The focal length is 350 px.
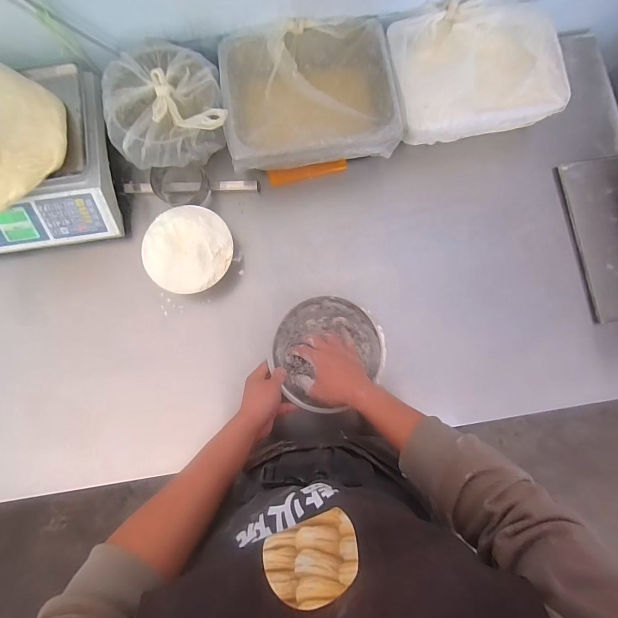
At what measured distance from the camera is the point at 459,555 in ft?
0.886

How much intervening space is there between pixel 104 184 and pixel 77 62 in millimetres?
222

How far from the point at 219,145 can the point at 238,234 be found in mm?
178

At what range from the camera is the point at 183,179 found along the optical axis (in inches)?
29.39

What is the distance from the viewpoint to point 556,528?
1.042 feet

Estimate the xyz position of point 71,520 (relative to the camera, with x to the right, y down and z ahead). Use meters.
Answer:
(-0.987, 0.874, 1.463)

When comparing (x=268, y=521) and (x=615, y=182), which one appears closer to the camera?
(x=268, y=521)

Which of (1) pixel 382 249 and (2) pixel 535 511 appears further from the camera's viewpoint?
(1) pixel 382 249

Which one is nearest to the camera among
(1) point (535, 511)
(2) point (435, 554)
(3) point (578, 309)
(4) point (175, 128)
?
(2) point (435, 554)

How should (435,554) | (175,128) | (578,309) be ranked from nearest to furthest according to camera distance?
1. (435,554)
2. (175,128)
3. (578,309)

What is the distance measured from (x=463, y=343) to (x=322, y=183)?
0.453 meters

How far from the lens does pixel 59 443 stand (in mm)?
716

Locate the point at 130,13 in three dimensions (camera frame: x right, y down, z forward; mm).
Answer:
(-323, -536, 620)

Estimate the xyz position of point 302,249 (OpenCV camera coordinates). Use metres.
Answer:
(-0.013, -0.125, 0.727)

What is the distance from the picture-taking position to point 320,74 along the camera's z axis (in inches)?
28.69

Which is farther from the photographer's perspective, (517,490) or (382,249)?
(382,249)

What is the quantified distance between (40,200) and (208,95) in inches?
14.70

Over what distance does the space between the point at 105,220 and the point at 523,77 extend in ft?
2.869

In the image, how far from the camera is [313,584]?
27.6 centimetres

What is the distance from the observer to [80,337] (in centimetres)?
75.0

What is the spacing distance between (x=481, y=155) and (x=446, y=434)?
644mm

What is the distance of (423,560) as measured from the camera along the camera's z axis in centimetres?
26.4

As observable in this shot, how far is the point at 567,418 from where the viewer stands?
1.487 meters
